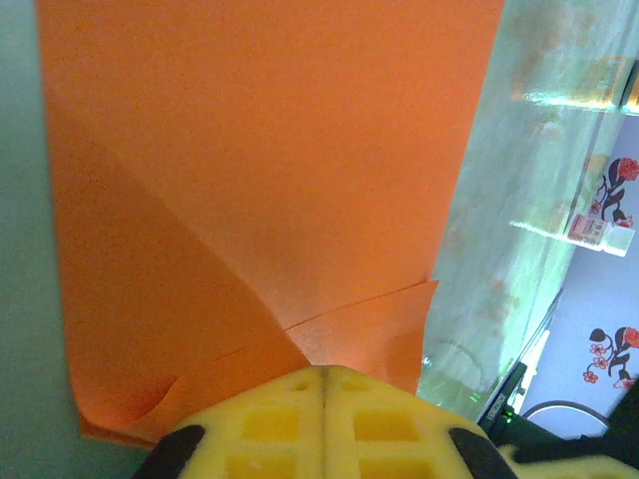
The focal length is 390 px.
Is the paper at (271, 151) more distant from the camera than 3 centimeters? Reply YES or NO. YES.
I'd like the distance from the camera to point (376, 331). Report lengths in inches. The z-distance from the camera to point (376, 331) is 4.4 inches.
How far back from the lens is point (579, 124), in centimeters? The camera is separated from point (579, 124) by 26.0 centimeters.
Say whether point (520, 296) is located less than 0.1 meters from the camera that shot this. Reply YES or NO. NO.
